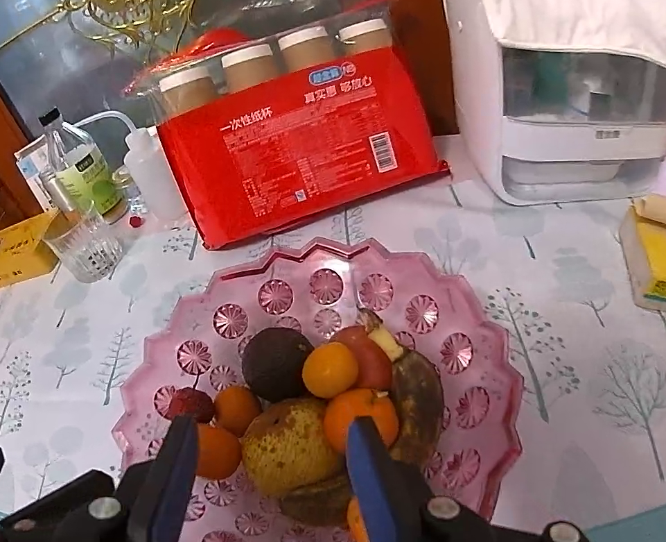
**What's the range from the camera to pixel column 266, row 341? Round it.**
I'd say 29 cm.

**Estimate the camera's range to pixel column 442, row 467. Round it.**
24 cm.

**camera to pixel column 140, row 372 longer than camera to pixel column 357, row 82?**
no

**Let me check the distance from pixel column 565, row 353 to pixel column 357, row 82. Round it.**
Looks like 32 cm.

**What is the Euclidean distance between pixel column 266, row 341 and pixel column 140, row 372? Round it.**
10 cm or so.

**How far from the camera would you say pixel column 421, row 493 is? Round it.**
8 cm, roughly.

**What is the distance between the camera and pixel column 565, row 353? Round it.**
About 32 cm from the camera.

